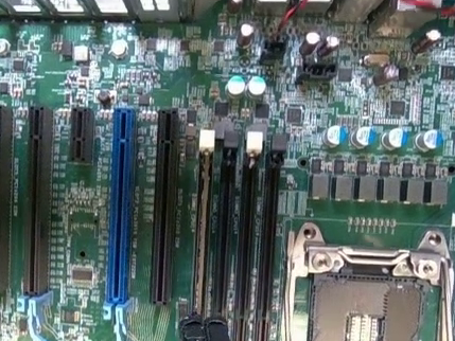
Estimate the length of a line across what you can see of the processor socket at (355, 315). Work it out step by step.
Real span ≈ 7.4 cm
Opposite edges: (283, 311), (451, 321)
Span in pixels = sqrt((451 - 283)^2 + (321 - 311)^2) = 168 px
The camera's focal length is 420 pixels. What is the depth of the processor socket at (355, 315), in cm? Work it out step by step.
Depth = focal length * real span / span in pixels = 420 * 7.4 / 168 = 18.5 cm
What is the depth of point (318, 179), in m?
0.188
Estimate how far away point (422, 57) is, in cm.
18.7
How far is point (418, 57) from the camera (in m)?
0.187
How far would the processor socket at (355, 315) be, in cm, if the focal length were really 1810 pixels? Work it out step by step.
Depth = focal length * real span / span in pixels = 1810 * 7.4 / 168 = 79.7 cm
